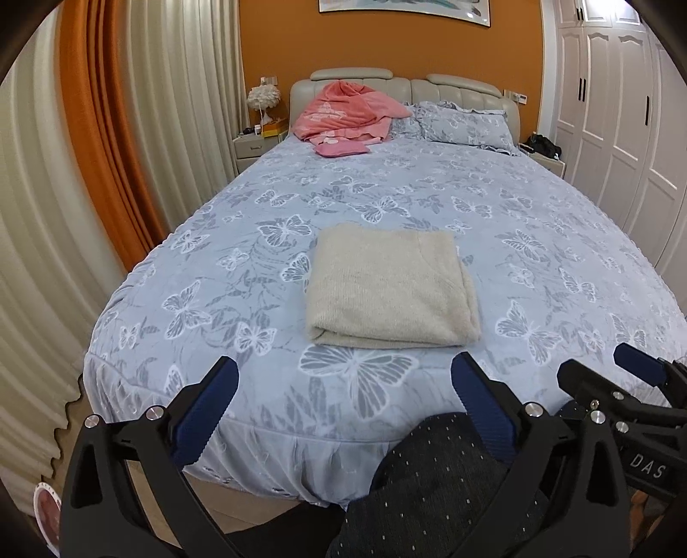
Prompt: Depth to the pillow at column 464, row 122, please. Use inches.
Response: 52.3 inches

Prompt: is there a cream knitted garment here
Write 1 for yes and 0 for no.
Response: 1

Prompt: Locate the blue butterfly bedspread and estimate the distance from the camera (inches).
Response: column 494, row 205, 27.7 inches

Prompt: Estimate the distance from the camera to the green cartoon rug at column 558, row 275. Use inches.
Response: not in the image

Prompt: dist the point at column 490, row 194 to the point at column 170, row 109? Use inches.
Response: 66.5 inches

